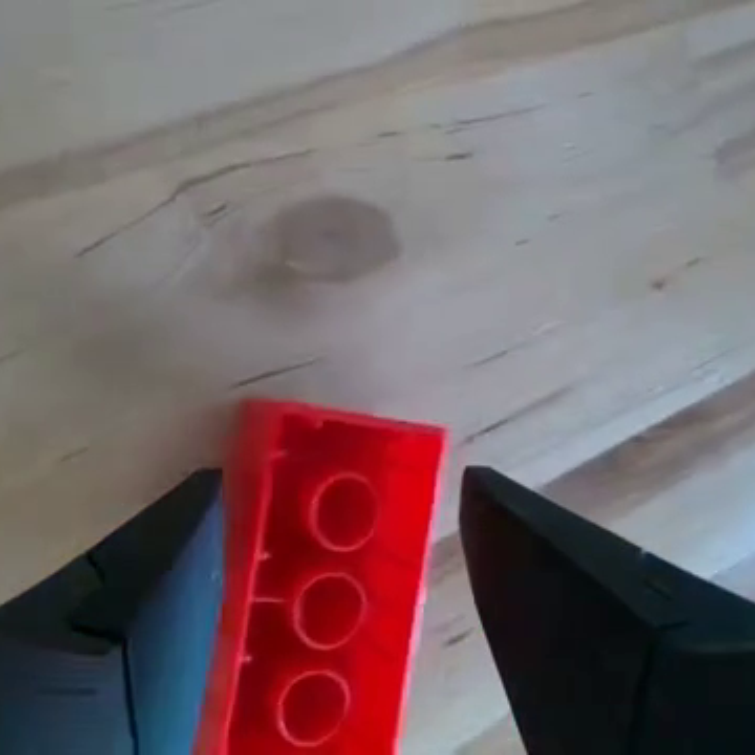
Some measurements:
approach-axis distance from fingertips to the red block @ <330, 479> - 12 millimeters
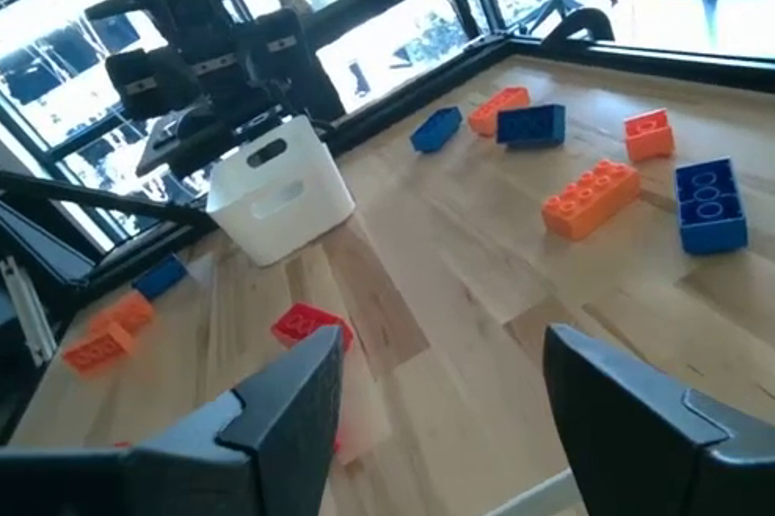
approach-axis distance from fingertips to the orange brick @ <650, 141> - 292 millimeters
